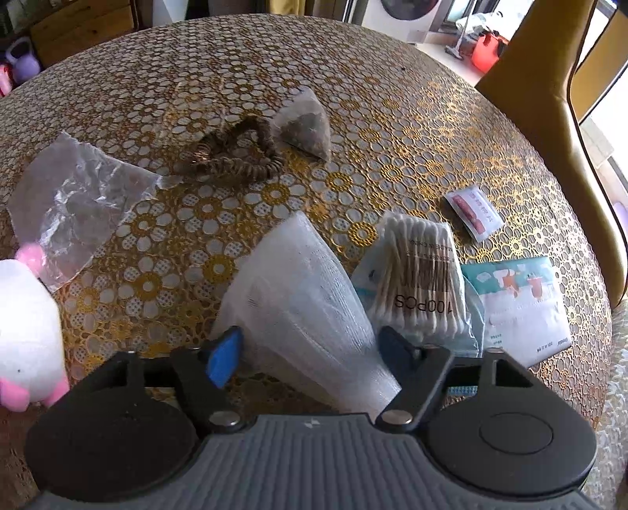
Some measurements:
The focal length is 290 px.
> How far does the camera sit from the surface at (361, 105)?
Looks like 0.267 metres.
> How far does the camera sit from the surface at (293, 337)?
Looks like 0.129 metres.
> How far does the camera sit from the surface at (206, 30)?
Looks like 0.311 metres.
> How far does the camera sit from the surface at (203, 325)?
Looks like 0.165 metres.
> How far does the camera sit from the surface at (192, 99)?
Looks like 0.241 metres.
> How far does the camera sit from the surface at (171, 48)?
Looks like 0.285 metres.
